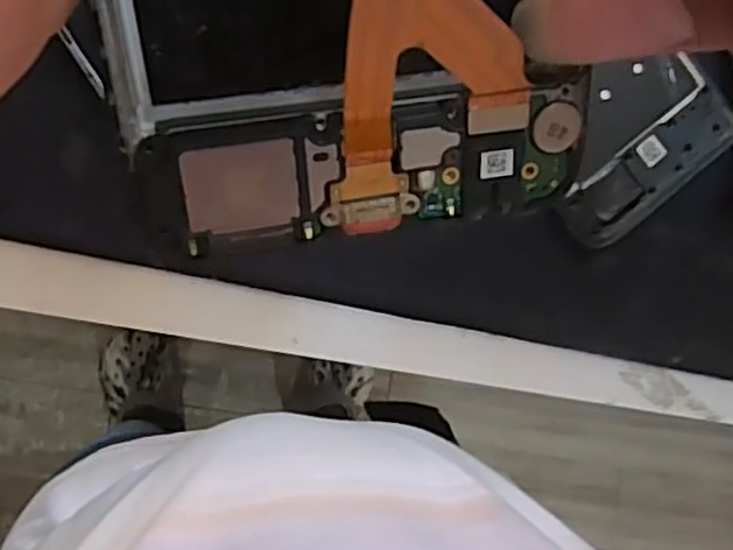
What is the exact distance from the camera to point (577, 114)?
120mm

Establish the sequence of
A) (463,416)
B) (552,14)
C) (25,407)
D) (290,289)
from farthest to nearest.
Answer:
(463,416) > (25,407) > (290,289) > (552,14)

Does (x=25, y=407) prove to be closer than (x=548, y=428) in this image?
Yes

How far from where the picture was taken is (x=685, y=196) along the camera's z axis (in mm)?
274

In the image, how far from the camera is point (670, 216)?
0.901 ft

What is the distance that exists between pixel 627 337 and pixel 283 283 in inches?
4.80

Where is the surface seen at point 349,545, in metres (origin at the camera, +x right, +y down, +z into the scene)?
(-0.006, 0.088, 0.250)

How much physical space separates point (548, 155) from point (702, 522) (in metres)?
1.633

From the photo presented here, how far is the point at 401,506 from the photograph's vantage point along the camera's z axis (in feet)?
0.902

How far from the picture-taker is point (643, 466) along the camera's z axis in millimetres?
1415

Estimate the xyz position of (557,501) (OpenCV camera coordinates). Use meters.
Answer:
(0.337, 0.401, 1.376)

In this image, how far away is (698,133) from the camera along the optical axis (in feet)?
0.890

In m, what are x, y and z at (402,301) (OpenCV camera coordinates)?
(0.012, 0.009, 0.262)

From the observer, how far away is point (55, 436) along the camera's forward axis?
1.210 m

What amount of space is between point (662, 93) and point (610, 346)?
0.089 metres

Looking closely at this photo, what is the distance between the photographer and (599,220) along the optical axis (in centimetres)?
26.5

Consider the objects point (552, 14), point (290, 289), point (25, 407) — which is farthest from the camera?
point (25, 407)

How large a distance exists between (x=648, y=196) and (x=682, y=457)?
4.632ft

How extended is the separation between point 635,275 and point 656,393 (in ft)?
0.139

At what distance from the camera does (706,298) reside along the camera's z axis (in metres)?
0.279

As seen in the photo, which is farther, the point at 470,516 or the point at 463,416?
the point at 463,416

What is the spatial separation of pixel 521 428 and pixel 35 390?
83.7cm

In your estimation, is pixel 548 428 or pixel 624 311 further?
pixel 548 428
